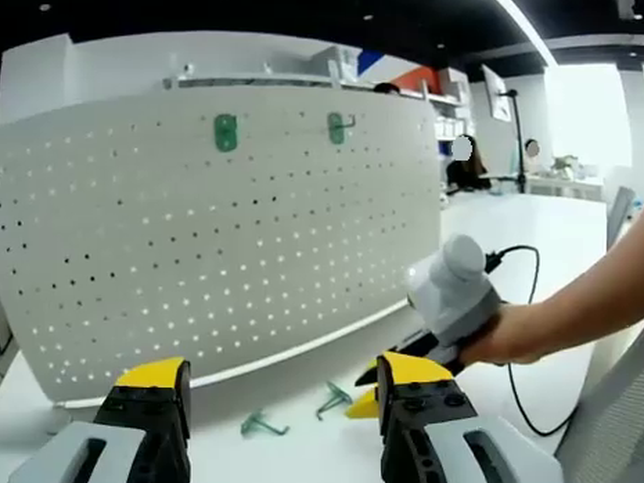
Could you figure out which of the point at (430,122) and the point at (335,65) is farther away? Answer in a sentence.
In terms of distance to the camera, between the point at (430,122) and the point at (335,65) the larger belongs to the point at (335,65).
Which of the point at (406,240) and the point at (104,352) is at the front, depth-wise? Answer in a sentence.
Comparing how far the point at (406,240) and the point at (104,352) are from the camera, the nearer is the point at (104,352).
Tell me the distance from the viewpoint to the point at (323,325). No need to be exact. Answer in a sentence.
The point at (323,325) is at a depth of 44 cm.
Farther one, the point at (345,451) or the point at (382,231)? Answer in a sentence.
Of the point at (345,451) and the point at (382,231), the one farther from the camera is the point at (382,231).
